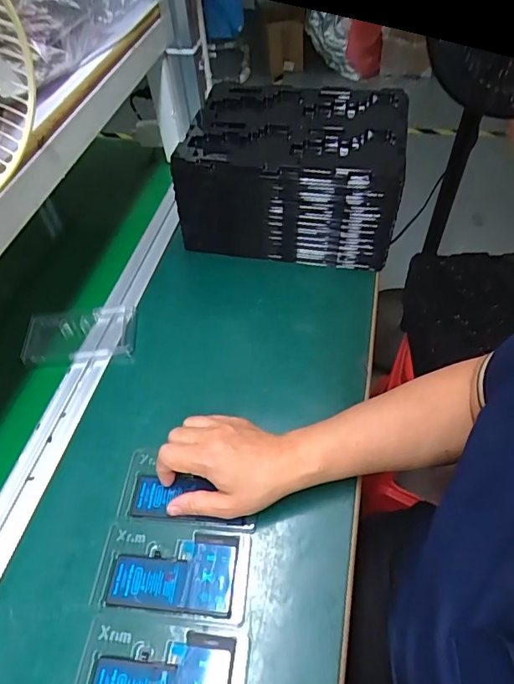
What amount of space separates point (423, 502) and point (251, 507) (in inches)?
11.84

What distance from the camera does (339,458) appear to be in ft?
1.402

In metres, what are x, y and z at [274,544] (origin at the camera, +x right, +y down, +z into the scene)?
(0.016, 0.180, 0.428)

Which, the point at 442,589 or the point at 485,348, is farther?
the point at 485,348

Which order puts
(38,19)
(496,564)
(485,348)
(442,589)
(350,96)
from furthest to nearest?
(485,348) > (350,96) > (38,19) > (442,589) > (496,564)

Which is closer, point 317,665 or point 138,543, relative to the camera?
point 317,665

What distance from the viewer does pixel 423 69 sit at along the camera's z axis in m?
1.939

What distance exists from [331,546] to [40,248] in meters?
0.920

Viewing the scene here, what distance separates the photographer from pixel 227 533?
42.9cm

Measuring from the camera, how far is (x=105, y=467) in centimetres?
48.4

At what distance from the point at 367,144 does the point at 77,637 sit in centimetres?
58.7

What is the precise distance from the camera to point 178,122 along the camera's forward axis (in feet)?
2.586

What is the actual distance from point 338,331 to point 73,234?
715mm

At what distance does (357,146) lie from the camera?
0.581m

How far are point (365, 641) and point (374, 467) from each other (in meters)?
0.212

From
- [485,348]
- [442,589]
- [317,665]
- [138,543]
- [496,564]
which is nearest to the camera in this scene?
[496,564]

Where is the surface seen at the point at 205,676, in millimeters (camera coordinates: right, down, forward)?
(-39, 253, 366)

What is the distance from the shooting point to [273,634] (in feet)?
1.262

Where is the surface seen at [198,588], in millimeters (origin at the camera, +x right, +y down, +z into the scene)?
(-48, 205, 403)

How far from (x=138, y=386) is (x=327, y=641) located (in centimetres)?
31.2

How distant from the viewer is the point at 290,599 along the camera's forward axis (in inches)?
15.78

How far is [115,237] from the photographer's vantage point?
3.480ft

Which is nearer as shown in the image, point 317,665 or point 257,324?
point 317,665
